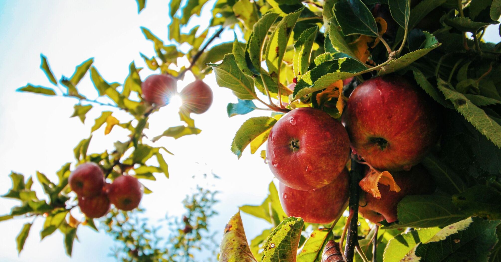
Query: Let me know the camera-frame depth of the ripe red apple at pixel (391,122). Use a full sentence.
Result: The depth of the ripe red apple at pixel (391,122) is 30.1 cm.
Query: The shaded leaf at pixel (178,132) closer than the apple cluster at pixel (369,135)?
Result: no
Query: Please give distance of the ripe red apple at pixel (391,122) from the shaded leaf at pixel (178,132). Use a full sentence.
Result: A straight line from the ripe red apple at pixel (391,122) to the shaded leaf at pixel (178,132) would be 52.7 cm long.
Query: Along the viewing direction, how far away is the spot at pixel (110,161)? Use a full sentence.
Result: Looking through the camera, the spot at pixel (110,161) is about 82.6 cm away.
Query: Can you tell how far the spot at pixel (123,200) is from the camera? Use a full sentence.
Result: Along the camera's viewing axis, the spot at pixel (123,200) is 77.2 cm out.
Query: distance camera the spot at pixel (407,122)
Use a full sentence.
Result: The camera sees the spot at pixel (407,122) at a depth of 29.6 cm.
